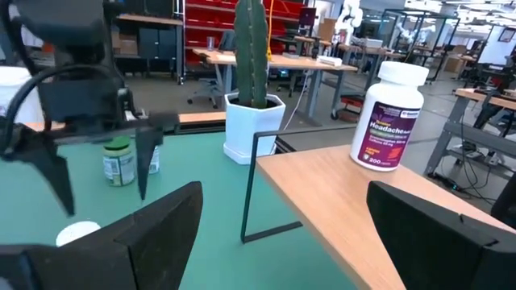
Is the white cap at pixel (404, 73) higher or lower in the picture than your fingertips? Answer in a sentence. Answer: The white cap at pixel (404, 73) is higher in the picture.
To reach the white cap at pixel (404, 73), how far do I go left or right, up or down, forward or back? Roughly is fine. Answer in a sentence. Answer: I'd say 15 cm to the right, 3 cm up and 20 cm forward.
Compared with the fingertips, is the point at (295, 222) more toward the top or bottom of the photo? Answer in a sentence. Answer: The point at (295, 222) is nearer the bottom of the photo than the fingertips.
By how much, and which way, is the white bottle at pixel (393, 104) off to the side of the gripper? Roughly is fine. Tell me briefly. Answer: Just about 14 cm to the right.
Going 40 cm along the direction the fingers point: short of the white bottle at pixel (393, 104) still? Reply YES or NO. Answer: NO.
